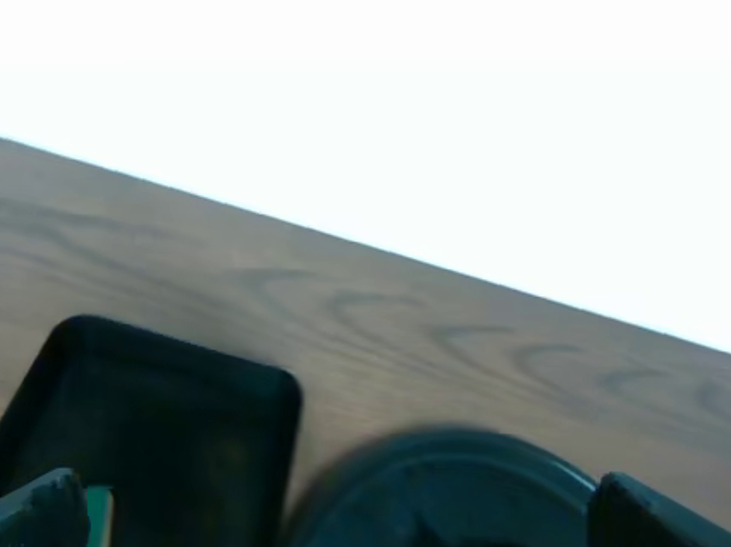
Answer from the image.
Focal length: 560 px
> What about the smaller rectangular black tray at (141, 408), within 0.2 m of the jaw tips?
No.
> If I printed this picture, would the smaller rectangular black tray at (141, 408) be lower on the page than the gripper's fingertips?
No.
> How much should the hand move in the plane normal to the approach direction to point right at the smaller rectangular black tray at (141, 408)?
Left 0.149 m, down 0.183 m.
